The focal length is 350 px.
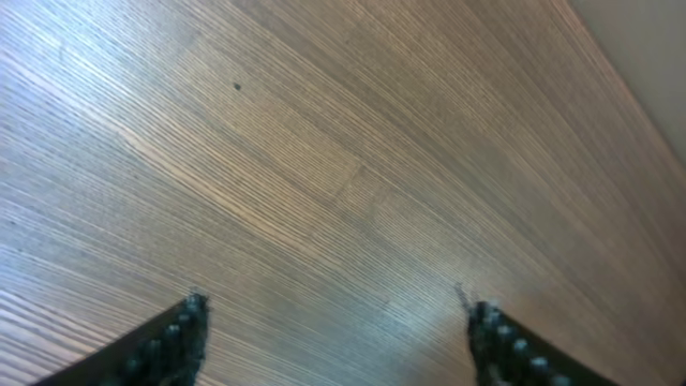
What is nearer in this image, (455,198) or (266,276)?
(266,276)

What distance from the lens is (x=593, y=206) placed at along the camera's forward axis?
0.422 metres

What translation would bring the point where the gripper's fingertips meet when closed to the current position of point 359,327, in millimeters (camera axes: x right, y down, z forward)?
(16, 93, 234)

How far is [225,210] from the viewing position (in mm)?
276

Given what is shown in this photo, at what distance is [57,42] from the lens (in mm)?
228

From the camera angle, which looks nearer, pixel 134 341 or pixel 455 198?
pixel 134 341

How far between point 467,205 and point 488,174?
40mm

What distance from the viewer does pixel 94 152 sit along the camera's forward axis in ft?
0.793

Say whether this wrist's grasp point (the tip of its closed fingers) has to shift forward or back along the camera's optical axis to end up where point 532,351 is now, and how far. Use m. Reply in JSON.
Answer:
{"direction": "back", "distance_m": 0.028}

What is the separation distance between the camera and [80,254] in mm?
246

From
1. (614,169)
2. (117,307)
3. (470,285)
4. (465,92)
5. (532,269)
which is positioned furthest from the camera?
(614,169)

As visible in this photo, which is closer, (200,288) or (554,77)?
(200,288)

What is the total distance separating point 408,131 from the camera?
12.76 inches

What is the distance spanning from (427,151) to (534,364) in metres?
0.281

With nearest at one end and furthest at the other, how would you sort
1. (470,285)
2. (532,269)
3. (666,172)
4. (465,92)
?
1. (465,92)
2. (470,285)
3. (532,269)
4. (666,172)

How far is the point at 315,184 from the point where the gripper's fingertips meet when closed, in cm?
20.9

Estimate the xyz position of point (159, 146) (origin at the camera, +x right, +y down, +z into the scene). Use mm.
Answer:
(-136, -35, 255)

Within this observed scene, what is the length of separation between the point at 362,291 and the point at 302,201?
0.342 ft

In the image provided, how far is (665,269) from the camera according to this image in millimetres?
486

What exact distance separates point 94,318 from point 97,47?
194 millimetres

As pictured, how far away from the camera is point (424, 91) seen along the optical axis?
325mm

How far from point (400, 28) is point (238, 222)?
22.0cm

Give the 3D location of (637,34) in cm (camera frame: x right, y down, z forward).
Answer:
(31.0, -16.8, 36.3)

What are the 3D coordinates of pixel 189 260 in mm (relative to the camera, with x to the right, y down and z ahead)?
(-121, 52, 271)

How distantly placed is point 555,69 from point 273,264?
0.360 meters

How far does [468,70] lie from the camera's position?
0.339 m

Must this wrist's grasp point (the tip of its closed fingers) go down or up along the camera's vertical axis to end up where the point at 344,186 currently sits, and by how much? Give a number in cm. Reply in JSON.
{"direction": "up", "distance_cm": 4.1}
